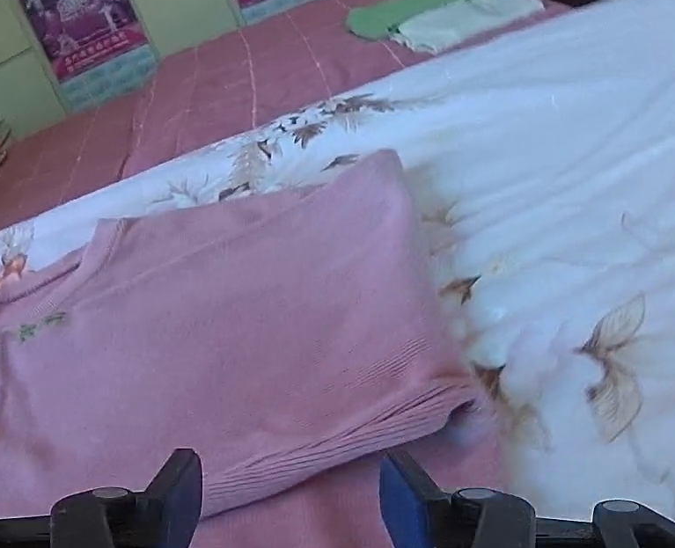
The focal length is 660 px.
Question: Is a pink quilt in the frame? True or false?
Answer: true

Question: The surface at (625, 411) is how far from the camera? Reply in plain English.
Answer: In camera coordinates, the surface at (625, 411) has a depth of 198 millimeters.

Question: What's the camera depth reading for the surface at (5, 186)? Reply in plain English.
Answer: From the viewpoint of this photo, the surface at (5, 186) is 1626 millimeters away.

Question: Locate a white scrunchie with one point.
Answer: I don't see a white scrunchie.

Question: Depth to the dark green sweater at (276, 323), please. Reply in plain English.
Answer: No dark green sweater in view, so I can't say.

